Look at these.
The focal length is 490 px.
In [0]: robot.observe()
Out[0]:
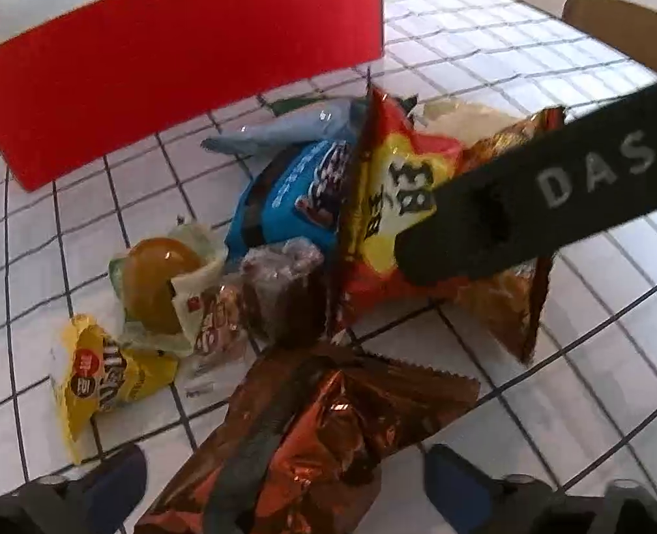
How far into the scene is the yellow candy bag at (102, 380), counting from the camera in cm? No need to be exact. 16
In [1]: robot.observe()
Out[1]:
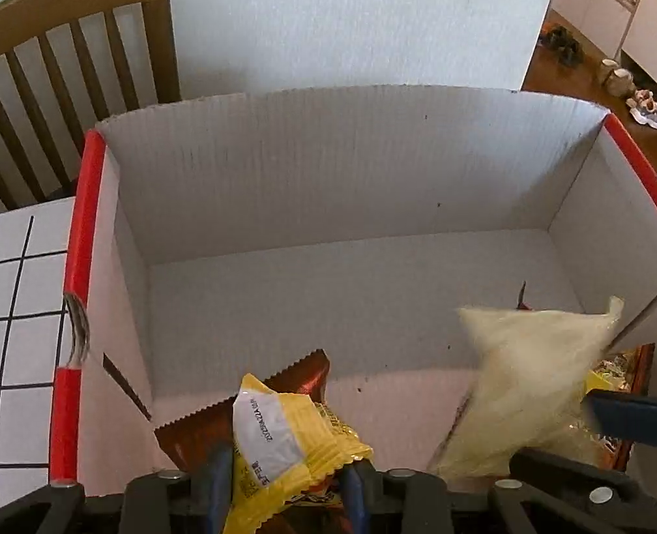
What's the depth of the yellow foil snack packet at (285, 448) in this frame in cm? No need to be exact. 13
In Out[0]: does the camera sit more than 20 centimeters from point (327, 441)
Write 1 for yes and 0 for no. 0
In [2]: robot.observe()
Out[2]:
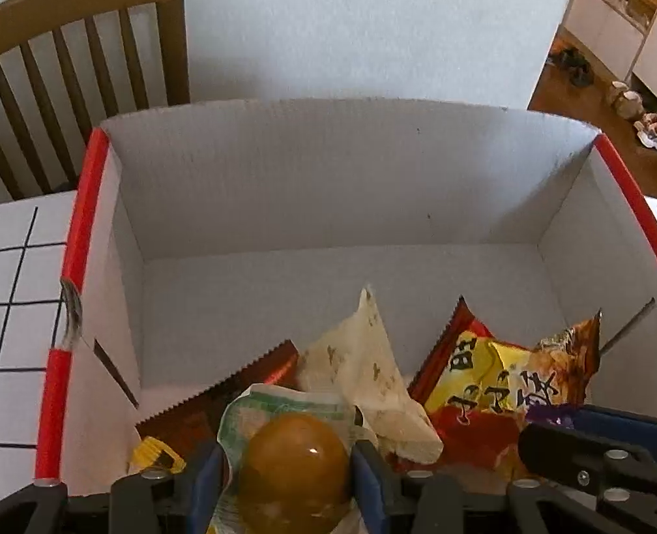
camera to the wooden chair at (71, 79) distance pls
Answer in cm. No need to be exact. 68
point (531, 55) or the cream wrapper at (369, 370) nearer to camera cream wrapper at (369, 370)
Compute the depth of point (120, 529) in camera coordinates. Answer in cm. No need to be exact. 7
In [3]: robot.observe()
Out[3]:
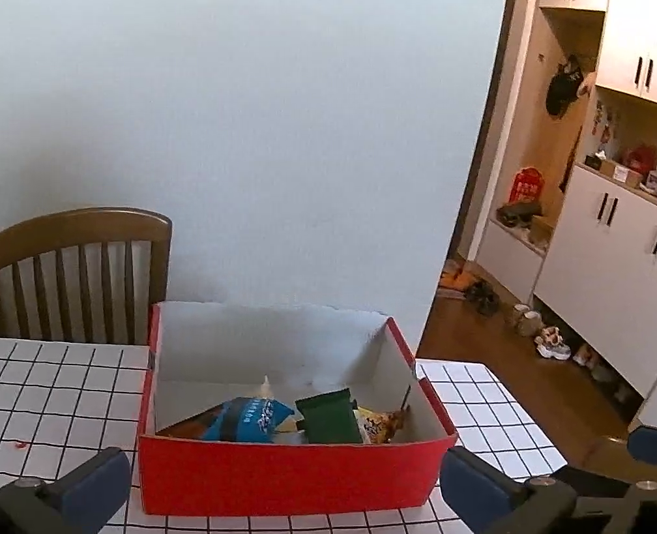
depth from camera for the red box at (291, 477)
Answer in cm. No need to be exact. 38
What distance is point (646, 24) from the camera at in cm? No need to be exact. 180
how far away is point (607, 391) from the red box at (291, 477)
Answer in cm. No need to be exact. 236
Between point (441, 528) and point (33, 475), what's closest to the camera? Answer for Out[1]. point (441, 528)
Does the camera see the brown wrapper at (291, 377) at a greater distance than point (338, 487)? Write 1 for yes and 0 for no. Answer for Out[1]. 1
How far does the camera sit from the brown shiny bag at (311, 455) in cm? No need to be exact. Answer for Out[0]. 12
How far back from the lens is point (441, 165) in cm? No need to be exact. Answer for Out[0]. 16
